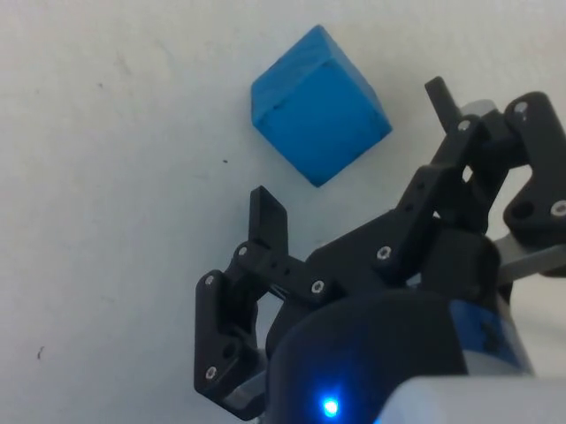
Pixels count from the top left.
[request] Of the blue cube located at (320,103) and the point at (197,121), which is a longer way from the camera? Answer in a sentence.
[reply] Ranking the blue cube located at (320,103) and the point at (197,121) by depth, the farther comes out as the point at (197,121).
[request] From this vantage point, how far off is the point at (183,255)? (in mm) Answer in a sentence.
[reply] The range from the camera to the point at (183,255) is 358 millimetres.
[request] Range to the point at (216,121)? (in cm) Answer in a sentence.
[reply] Looking through the camera, the point at (216,121) is about 30.4 centimetres away.
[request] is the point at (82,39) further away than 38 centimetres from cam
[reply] nope
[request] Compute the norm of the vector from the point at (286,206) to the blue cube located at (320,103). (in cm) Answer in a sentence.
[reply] Going straight from the point at (286,206) to the blue cube located at (320,103) covers 10.2 centimetres.
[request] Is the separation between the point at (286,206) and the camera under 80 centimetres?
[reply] yep
